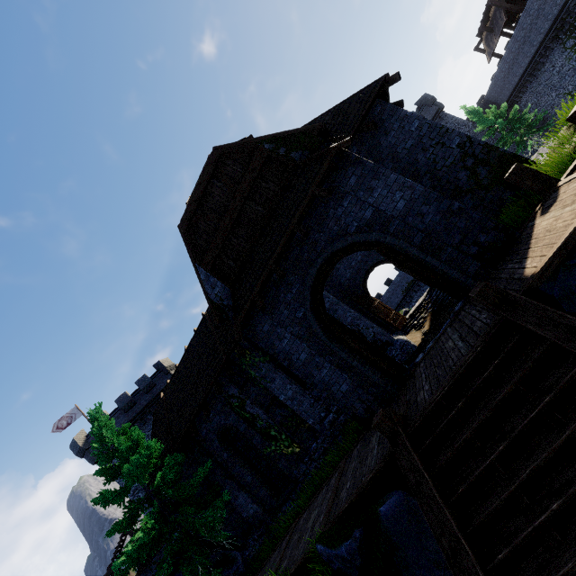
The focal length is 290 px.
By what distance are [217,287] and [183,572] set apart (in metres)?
10.5

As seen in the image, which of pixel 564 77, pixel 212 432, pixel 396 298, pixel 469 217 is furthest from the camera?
pixel 396 298

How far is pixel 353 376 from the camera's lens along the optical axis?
832 cm

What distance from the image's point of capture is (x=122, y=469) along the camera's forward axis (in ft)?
39.9

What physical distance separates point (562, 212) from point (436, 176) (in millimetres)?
5354

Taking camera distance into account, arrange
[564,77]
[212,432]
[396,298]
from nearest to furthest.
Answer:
[212,432] < [564,77] < [396,298]

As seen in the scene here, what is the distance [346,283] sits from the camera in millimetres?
19750

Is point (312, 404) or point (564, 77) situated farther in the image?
point (564, 77)

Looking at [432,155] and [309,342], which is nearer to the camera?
[309,342]

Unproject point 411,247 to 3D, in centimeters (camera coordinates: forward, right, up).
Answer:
(736, 316, 102)

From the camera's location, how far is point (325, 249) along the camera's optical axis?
8.23 m

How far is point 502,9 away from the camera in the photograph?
26.6 meters

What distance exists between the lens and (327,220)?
331 inches

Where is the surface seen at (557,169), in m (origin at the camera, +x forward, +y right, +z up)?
(7.40, 6.93, 3.04)

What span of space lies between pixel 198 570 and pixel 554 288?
13587mm

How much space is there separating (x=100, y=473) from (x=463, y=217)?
16105 millimetres

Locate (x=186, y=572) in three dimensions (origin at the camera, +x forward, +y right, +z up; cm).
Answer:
(1009, -355, -998)

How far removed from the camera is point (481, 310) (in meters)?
5.90

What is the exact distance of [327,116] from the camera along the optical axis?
1192cm

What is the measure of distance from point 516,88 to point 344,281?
114 ft

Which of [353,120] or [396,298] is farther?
[396,298]

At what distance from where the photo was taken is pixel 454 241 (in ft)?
23.5

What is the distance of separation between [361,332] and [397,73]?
1176 centimetres
